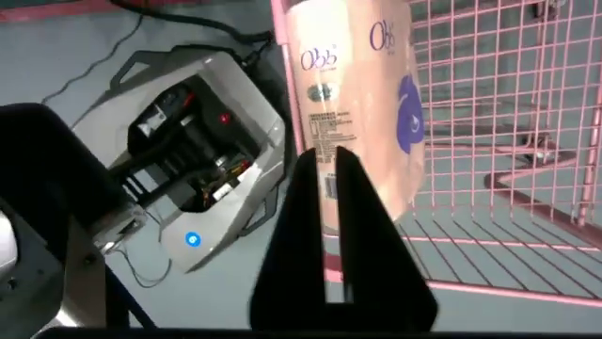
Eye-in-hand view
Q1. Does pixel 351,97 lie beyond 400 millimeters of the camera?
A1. No.

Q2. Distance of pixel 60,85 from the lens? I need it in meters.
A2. Approximately 1.010 meters.

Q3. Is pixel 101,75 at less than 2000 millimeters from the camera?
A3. Yes.

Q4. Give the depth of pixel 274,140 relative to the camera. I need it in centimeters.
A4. Approximately 78.5 centimeters.

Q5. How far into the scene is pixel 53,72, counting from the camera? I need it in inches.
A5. Approximately 39.2 inches.

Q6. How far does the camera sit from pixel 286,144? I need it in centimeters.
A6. Approximately 79.9 centimeters.

